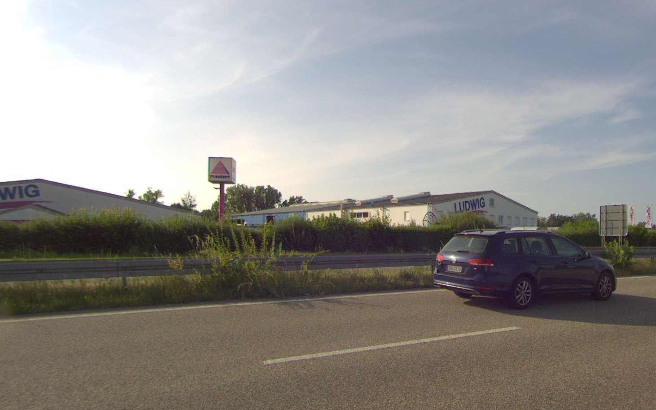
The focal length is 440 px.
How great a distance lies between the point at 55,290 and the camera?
850cm

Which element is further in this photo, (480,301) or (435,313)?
(480,301)

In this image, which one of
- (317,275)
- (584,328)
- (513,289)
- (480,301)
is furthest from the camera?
(317,275)

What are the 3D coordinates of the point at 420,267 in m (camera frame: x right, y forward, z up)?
(1.54, 7.20, -1.00)

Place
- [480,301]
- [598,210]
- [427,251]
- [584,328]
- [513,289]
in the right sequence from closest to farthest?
1. [584,328]
2. [427,251]
3. [513,289]
4. [480,301]
5. [598,210]

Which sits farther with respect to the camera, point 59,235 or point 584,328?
point 59,235

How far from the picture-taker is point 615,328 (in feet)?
20.6

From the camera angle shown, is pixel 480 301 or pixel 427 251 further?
pixel 480 301

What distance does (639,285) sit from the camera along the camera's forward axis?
1094 centimetres

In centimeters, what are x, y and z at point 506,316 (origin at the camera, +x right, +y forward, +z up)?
(297, 706, -178)

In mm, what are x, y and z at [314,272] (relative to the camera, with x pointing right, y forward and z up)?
(-311, 10723, -1579)

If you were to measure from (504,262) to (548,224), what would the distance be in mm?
41631

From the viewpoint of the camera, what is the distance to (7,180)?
144 feet

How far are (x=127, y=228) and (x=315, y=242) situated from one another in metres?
11.9

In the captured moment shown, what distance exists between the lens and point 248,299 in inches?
338

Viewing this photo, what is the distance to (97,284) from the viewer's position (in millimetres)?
8893

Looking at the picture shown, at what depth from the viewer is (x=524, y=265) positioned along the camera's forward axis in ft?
26.5

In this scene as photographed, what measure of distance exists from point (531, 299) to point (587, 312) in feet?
4.68

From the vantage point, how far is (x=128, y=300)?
8.21m

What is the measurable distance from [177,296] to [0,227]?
2414 centimetres

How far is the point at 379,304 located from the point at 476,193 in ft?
204

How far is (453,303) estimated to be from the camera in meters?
7.29

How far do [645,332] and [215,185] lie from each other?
3819 cm
